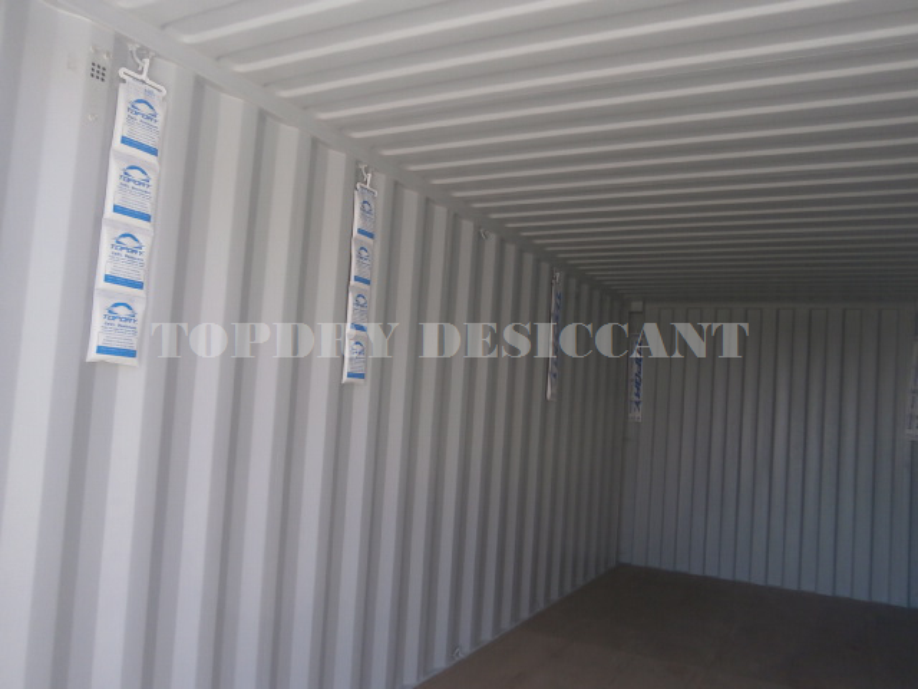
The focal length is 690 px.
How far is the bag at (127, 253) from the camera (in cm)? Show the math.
Edges: (125, 224), (117, 290)
True size: about 19.0 cm
Size in pixels = sqrt((125 - 117)^2 + (290 - 224)^2) = 66 px
Depth = focal length * true size / size in pixels = 690 * 19.0 / 66 = 198.6 cm
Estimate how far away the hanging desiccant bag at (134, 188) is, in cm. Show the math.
Edges: (131, 155), (131, 223)
True size: about 20.0 cm
Size in pixels = 223 - 155 = 68 px
Depth = focal length * true size / size in pixels = 690 * 20.0 / 68 = 202.9 cm
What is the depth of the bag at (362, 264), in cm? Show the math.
Edges: (363, 237), (361, 284)
True size: about 20.1 cm
Size in pixels = sqrt((363 - 361)^2 + (284 - 237)^2) = 47 px
Depth = focal length * true size / size in pixels = 690 * 20.1 / 47 = 295.1 cm
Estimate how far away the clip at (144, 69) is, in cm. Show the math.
Edges: (118, 71), (166, 90)
True size: about 15.3 cm
Size in pixels = sqrt((166 - 118)^2 + (90 - 71)^2) = 52 px
Depth = focal length * true size / size in pixels = 690 * 15.3 / 52 = 203.0 cm
